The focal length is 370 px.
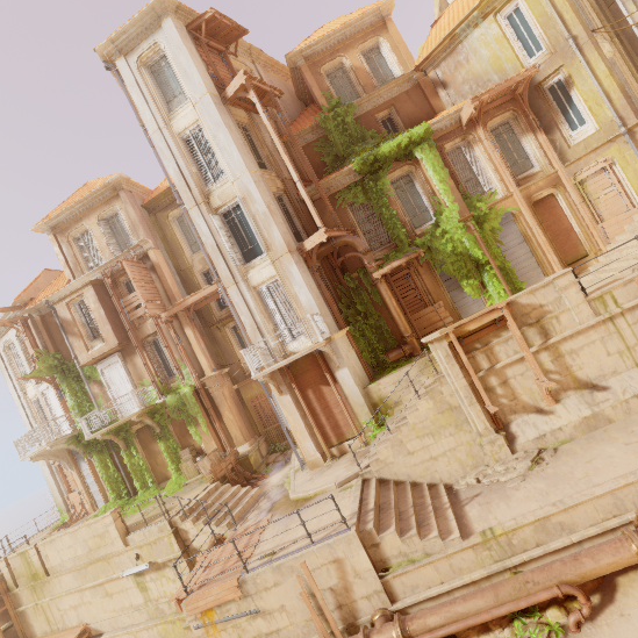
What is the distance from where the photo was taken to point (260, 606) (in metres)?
10.0

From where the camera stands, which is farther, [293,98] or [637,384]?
[293,98]

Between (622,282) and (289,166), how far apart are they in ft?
41.0

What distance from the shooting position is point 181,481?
19802mm

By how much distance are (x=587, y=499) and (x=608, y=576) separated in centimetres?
162

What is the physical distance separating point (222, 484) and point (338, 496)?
789cm

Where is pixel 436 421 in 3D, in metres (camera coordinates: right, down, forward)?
(3.83, 3.32, 12.12)

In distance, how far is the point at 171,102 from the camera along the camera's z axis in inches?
661

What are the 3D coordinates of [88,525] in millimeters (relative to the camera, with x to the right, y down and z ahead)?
(-9688, 8691, 15996)

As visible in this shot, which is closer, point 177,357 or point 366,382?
point 366,382

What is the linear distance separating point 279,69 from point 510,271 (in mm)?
18033

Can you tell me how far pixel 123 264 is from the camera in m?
19.6

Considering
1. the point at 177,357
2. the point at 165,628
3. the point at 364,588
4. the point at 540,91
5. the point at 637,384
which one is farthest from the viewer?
the point at 177,357

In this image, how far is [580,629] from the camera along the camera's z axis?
775 centimetres

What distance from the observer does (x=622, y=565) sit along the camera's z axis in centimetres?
784

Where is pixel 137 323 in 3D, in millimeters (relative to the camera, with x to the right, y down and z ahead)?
(-10394, 239, 21519)

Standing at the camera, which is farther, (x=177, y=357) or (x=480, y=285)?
(x=177, y=357)

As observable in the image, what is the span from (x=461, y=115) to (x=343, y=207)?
663 centimetres

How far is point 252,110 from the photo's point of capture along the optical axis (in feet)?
58.0

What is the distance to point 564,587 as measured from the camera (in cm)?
782

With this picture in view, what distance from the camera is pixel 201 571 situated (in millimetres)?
11662

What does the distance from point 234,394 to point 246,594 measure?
12.2 m

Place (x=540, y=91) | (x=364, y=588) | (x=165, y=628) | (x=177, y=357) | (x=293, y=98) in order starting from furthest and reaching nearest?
(x=293, y=98) > (x=177, y=357) > (x=540, y=91) > (x=165, y=628) > (x=364, y=588)
